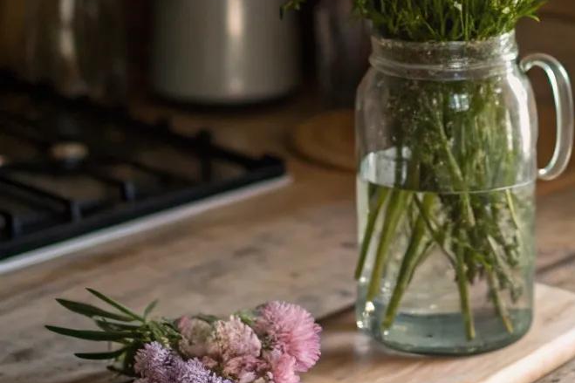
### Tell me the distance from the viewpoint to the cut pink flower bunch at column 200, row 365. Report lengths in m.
1.47

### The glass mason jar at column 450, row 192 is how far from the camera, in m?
1.54

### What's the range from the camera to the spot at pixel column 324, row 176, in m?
1.97

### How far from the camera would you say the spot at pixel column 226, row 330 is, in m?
1.49

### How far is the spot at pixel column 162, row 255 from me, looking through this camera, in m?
1.78

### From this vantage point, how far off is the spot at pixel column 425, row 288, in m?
1.57

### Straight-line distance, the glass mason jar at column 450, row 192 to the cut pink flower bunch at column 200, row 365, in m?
0.19

